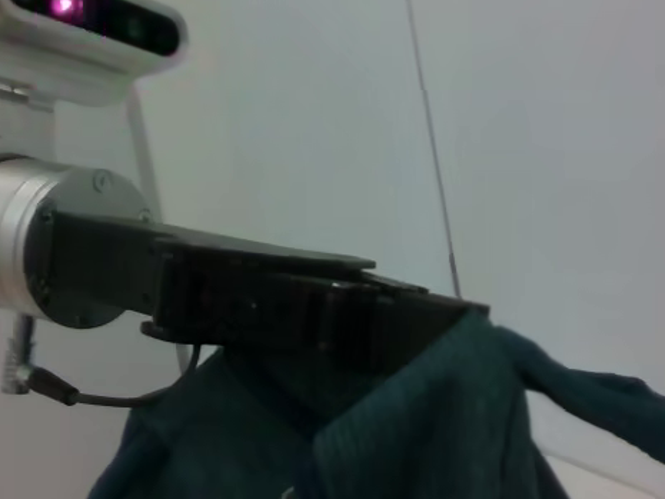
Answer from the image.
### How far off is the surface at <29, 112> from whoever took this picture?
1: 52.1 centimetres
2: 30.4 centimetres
2

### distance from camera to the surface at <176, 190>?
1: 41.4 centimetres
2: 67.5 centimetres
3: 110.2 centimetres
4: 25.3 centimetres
3

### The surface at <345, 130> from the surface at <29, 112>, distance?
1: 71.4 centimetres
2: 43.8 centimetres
2

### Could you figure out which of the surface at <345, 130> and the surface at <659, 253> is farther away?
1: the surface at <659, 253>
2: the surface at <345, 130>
2

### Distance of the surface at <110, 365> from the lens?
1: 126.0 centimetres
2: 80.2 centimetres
1

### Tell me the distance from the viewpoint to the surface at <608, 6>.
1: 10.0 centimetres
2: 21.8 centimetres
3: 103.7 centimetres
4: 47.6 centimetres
4

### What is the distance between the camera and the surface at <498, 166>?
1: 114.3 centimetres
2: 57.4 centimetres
2

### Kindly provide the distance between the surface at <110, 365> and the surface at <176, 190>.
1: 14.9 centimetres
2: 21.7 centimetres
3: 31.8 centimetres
3

